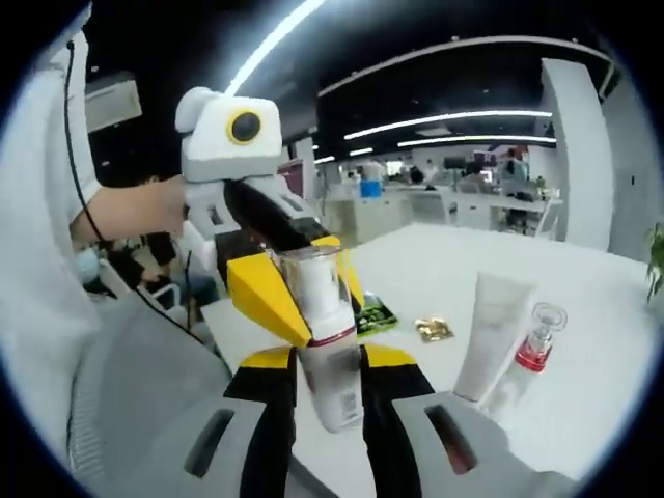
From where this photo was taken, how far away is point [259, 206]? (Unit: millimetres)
It's roughly 156 millimetres from the lens.

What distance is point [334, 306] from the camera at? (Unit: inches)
Maybe 4 inches.

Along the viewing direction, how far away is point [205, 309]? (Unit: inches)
21 inches.

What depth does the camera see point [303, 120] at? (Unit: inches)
About 22 inches.

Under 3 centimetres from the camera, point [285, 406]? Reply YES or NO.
NO

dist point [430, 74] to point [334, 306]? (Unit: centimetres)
I get 397 centimetres.

